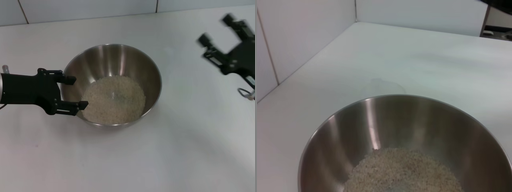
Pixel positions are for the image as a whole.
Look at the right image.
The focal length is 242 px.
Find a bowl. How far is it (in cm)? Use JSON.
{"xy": [377, 120], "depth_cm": 35.6}
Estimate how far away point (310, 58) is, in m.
0.61
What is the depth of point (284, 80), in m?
0.54
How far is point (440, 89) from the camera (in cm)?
50.8
